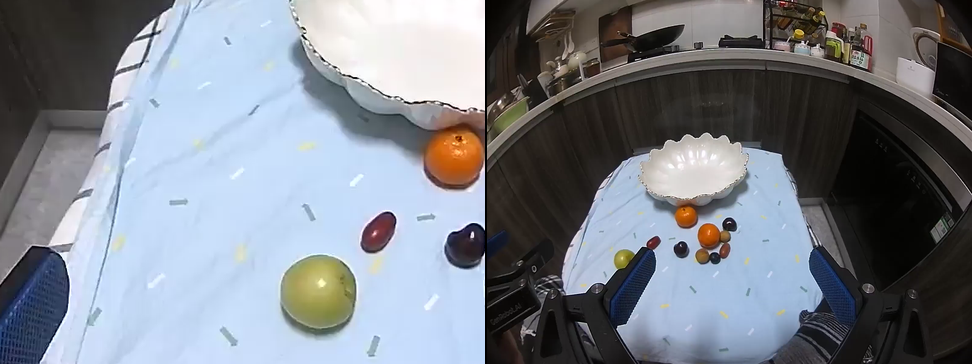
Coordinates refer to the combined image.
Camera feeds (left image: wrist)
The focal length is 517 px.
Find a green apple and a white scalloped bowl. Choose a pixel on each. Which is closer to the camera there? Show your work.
Green apple: pixel (317, 290), depth ≈ 30.1 cm
White scalloped bowl: pixel (434, 37), depth ≈ 53.4 cm
Comparison: 30.1 < 53.4
Answer: green apple
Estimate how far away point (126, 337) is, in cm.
31.6
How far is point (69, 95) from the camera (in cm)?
104.3
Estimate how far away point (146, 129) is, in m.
0.454
